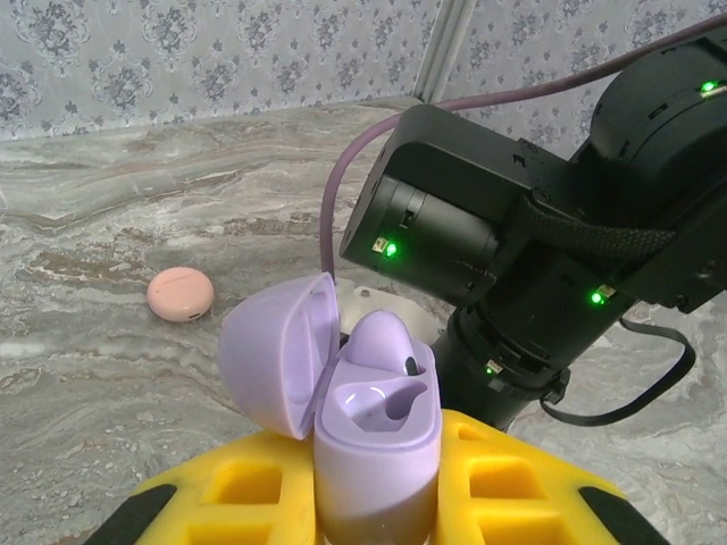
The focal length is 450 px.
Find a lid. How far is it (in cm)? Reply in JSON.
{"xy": [278, 340], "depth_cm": 6.2}
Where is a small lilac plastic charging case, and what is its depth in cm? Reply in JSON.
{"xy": [372, 413], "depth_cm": 7.0}
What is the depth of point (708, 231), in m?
0.135
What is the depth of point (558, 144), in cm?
72.5
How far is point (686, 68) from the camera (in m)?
0.134
